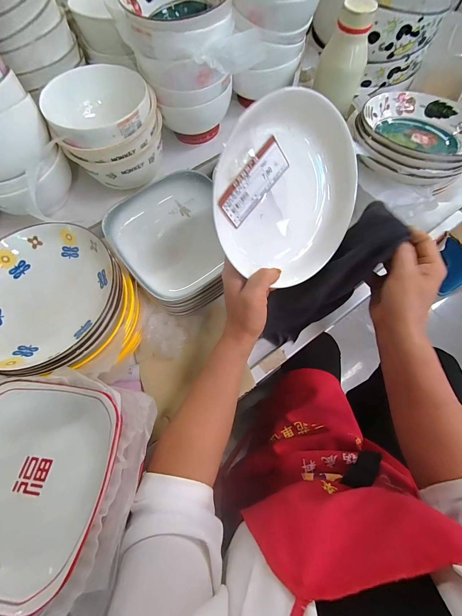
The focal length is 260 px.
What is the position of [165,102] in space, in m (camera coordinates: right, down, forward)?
(-0.091, -0.283, 0.360)

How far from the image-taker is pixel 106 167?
346 mm

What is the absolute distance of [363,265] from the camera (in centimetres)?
32.0

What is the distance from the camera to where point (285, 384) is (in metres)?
0.52

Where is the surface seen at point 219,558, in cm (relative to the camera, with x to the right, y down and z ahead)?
(-1.1, 23.6, 24.7)

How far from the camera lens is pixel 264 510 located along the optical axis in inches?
10.63

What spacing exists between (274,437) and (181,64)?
0.56m

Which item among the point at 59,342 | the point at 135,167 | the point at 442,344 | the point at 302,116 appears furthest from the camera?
the point at 442,344

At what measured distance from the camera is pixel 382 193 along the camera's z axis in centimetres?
37.3

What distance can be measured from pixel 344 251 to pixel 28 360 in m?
0.39

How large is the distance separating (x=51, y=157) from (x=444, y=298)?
134.4 centimetres

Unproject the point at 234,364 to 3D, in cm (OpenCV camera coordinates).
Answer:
(0.4, 6.6, 30.4)

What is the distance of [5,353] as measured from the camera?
297mm

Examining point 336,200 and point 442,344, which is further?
point 442,344

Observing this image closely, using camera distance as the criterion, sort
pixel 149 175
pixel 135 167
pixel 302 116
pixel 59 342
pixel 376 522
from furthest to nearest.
pixel 149 175 > pixel 135 167 > pixel 59 342 > pixel 302 116 > pixel 376 522

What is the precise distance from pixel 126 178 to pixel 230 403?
1.107ft

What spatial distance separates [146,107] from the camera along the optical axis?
326 mm

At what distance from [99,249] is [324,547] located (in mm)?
391

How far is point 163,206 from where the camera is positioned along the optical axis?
401 millimetres

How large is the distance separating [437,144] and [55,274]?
1.903 ft

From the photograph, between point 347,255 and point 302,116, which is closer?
point 302,116

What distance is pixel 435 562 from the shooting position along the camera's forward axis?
7.44 inches

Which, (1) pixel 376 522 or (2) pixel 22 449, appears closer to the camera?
(1) pixel 376 522
